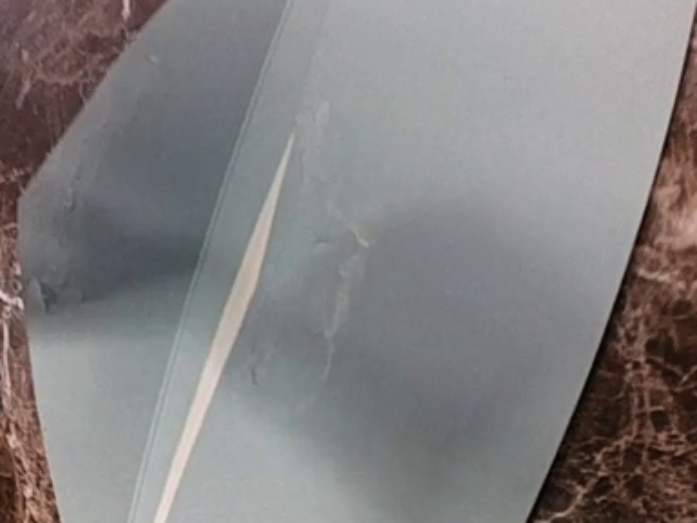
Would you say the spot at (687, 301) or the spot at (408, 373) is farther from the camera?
the spot at (408, 373)
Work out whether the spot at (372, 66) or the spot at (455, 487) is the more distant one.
the spot at (372, 66)
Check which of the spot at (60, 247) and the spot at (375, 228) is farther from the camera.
the spot at (60, 247)
